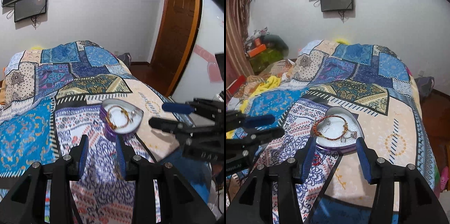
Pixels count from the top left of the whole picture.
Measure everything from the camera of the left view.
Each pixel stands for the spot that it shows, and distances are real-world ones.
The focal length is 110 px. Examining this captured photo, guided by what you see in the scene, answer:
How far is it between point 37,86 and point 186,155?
1.804 feet

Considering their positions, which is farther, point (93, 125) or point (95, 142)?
point (93, 125)

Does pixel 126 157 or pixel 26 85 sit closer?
pixel 126 157

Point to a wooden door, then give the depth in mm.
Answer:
(176, 43), 1245 mm

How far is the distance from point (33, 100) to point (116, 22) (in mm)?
1531

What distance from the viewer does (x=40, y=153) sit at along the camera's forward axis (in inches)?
6.39

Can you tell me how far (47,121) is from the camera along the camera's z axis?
8.45 inches

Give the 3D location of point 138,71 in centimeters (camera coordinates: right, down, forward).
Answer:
(50.4, -75.3, 182.3)

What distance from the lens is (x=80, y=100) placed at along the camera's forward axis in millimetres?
254

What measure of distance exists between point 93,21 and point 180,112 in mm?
1494

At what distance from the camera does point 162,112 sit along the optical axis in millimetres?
303

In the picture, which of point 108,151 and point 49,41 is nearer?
point 108,151

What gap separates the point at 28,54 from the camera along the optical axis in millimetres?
447

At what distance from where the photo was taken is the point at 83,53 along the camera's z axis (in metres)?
0.602

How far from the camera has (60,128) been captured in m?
0.201

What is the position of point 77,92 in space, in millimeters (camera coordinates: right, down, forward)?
(-90, -52, 267)

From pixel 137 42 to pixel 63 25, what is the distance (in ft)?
4.138

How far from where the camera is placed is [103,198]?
0.127m

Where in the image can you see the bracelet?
(116, 126)

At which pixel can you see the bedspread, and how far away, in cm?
(33, 120), 20.4 cm
